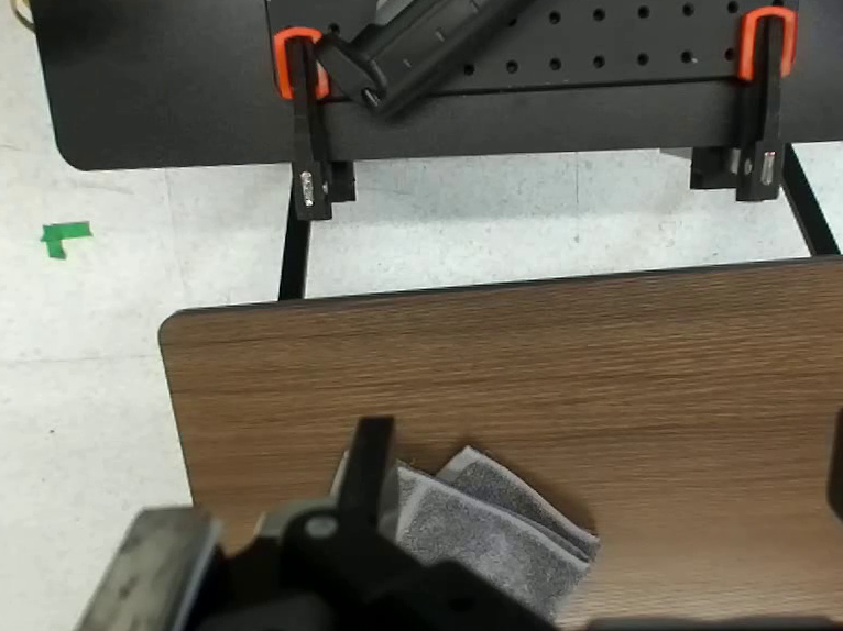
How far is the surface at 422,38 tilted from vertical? Approx. 79°
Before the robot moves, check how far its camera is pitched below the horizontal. Approx. 74°
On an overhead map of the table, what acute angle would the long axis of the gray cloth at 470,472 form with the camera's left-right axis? Approx. 29°
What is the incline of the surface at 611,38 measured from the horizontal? Approx. 0°
